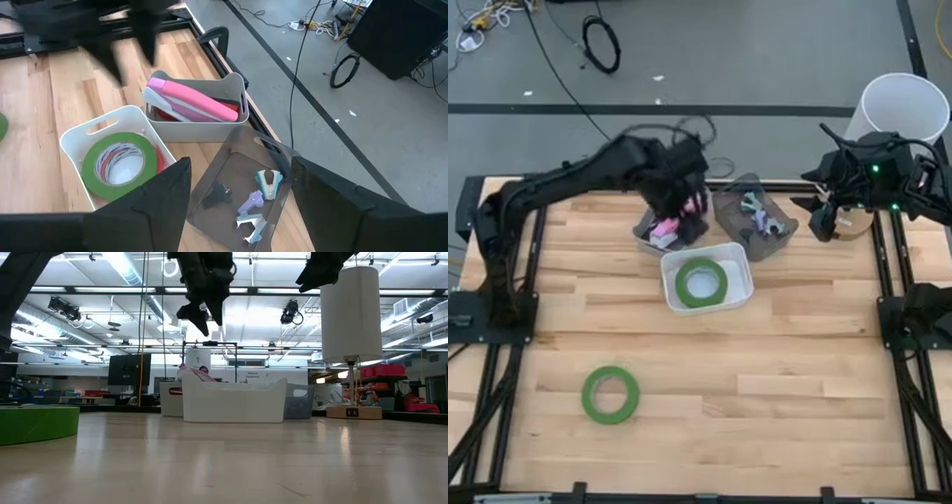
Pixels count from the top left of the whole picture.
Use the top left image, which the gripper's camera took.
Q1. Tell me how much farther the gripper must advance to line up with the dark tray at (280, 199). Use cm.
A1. 24.2 centimeters

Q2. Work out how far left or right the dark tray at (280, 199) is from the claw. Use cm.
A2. Right: 9.4 centimeters

